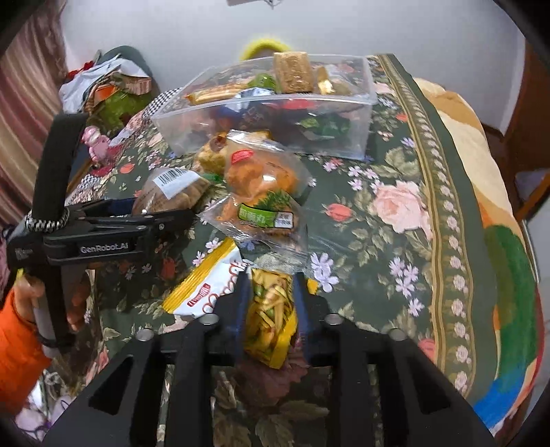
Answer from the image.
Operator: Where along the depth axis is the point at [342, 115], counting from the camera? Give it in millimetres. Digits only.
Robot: 154
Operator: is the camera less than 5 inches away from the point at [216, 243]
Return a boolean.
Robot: false
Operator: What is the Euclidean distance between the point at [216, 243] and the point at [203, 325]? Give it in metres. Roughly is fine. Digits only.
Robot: 0.10
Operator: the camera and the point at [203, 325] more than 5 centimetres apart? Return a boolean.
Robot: true
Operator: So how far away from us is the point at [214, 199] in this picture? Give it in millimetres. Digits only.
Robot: 194
